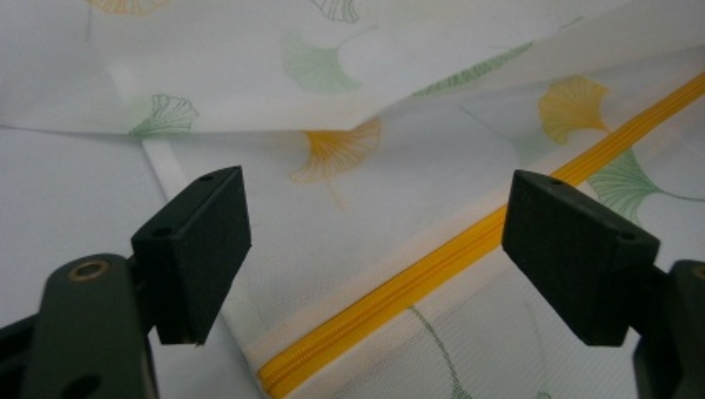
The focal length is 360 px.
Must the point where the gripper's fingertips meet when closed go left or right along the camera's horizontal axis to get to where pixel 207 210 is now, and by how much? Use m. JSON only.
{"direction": "left", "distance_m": 0.042}

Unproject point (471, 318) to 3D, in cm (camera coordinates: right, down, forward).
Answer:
(4.3, 4.3, 12.9)

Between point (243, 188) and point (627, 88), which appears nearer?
point (243, 188)

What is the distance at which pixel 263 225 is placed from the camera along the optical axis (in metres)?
0.147

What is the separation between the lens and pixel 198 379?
0.386 feet

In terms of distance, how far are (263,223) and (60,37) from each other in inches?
7.07

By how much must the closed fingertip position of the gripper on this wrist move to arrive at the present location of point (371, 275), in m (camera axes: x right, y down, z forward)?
(-0.003, 0.027, 0.026)

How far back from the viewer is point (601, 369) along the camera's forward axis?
12.2cm

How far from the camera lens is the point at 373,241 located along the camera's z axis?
5.68 inches

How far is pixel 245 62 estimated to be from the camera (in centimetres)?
20.3

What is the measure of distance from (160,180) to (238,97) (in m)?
0.059

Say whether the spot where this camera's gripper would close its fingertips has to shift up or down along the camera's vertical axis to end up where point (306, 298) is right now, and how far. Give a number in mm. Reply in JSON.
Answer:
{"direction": "down", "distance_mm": 34}

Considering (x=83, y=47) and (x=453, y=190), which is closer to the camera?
(x=453, y=190)

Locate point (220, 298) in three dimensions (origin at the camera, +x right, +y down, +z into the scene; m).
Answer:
(-0.031, 0.023, 0.083)

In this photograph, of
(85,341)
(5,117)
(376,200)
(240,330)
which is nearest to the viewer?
(85,341)

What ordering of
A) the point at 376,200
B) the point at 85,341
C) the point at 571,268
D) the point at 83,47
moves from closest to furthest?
the point at 85,341, the point at 571,268, the point at 376,200, the point at 83,47

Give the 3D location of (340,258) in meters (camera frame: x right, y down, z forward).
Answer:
(-0.005, 0.023, 0.141)

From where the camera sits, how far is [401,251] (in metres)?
0.142

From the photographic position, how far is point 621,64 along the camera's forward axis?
20.6 cm

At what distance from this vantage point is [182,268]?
0.225 ft

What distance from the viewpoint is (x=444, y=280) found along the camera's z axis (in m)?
0.137

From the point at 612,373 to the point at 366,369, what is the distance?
8.4cm

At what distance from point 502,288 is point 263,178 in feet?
0.354

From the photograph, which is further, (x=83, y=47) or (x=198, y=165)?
(x=83, y=47)

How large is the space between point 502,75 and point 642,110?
0.073 meters

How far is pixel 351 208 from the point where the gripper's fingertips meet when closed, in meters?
0.042

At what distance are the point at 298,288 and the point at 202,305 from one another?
0.200 ft
